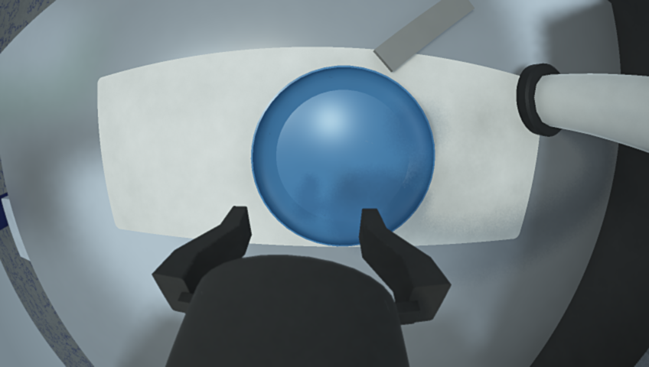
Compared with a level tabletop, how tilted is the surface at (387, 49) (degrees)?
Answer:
0
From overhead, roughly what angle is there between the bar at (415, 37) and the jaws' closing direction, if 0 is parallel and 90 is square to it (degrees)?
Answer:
43
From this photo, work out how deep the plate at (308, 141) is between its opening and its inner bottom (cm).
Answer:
2
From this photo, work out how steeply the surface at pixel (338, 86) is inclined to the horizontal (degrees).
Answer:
23
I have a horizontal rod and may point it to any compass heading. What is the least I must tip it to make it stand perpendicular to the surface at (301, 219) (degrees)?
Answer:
59
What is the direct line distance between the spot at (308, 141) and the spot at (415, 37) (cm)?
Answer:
15
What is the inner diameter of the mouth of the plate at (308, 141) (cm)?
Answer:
17
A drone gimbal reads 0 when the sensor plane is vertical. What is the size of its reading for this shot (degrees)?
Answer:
74
